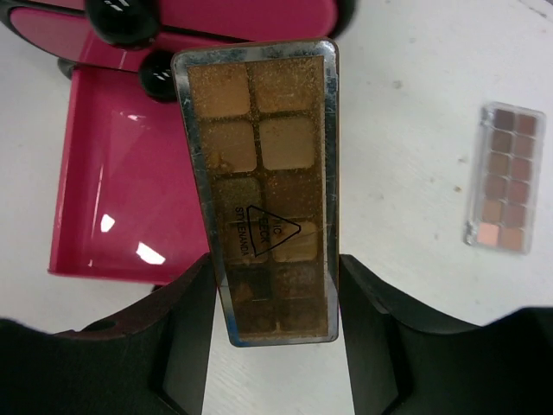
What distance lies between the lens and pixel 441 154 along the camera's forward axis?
303 mm

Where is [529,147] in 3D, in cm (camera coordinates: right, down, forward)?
(22.8, -5.7, 30.8)

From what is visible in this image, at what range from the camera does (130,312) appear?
0.085 metres

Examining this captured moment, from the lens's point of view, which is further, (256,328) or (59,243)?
(59,243)

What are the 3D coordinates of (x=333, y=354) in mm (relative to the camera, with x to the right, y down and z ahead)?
(44, 119, 280)

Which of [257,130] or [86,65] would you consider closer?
[257,130]

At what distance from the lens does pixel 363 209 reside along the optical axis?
0.294 metres

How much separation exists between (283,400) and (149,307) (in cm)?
23.0

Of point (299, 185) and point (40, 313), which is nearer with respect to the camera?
point (299, 185)

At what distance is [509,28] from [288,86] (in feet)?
1.096

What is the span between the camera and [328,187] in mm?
120

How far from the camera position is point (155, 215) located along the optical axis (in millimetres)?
284

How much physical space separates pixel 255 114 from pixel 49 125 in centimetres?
26.5

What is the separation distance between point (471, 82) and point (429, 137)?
0.069m

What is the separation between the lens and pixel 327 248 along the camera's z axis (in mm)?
131

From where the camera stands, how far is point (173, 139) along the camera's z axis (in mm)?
290

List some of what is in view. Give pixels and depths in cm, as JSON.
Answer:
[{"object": "tan palette", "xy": [259, 156], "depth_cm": 11.5}, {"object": "round black knobs", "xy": [138, 43], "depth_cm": 15.1}]

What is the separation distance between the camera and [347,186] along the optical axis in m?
0.296
